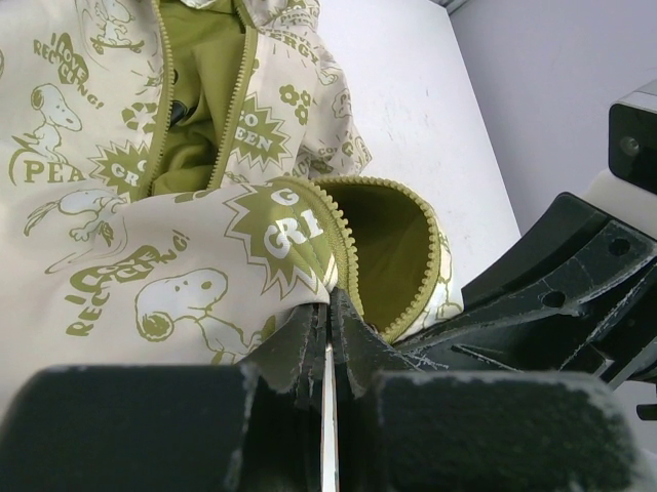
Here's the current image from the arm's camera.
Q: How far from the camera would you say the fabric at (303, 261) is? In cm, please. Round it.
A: Maybe 12 cm.
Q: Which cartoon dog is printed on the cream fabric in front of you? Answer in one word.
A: Snoopy
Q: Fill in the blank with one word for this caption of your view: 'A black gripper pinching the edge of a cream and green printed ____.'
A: fabric
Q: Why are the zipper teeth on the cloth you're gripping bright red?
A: The zipper teeth aren't red; they're olive green.
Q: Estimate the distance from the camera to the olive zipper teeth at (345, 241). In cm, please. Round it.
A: It's roughly 14 cm from the lens.
